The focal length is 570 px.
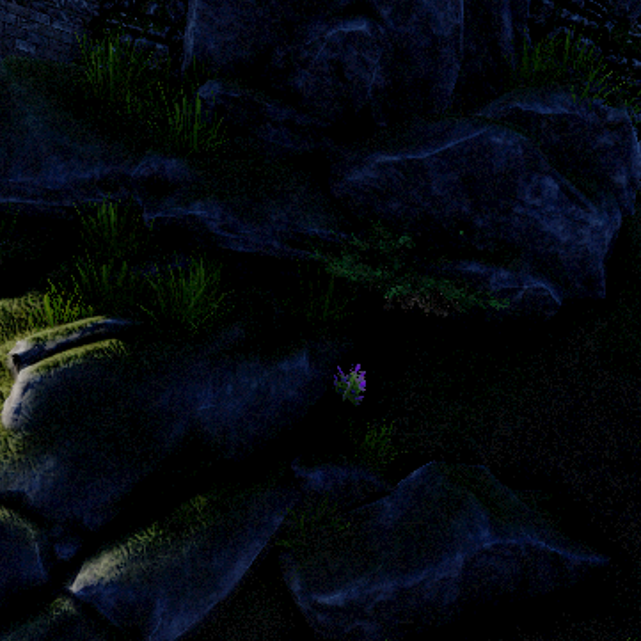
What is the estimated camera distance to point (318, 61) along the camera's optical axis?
27.0ft

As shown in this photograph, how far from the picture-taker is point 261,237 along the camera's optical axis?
7707 mm

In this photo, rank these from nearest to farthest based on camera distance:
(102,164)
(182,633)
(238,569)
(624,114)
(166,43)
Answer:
(182,633), (238,569), (102,164), (624,114), (166,43)

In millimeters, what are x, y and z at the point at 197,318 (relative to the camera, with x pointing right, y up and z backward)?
(-1242, 6, -6187)

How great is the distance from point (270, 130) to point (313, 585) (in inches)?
240

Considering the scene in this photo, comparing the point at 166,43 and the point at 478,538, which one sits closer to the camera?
the point at 478,538

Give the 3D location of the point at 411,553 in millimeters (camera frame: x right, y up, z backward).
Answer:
(958, -2399, -5682)

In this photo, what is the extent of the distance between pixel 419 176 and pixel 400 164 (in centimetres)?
32

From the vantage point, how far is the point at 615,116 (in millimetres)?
8749

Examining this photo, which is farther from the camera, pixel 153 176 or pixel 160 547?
pixel 153 176

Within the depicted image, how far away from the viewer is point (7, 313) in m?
6.58

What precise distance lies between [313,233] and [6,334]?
3772 mm

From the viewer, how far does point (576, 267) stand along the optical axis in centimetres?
823

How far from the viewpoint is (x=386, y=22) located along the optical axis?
8212 mm

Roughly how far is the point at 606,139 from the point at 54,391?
28.4 feet

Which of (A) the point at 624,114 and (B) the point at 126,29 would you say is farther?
(B) the point at 126,29

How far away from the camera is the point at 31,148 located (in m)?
7.63

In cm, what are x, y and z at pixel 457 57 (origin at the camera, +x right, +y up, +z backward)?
(213, 398, -861)

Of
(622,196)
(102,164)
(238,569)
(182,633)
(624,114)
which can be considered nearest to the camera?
(182,633)

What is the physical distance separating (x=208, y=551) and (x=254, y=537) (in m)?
0.51

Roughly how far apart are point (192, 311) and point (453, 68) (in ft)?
18.6

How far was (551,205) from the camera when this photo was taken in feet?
26.1

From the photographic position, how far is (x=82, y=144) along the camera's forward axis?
7.72 m
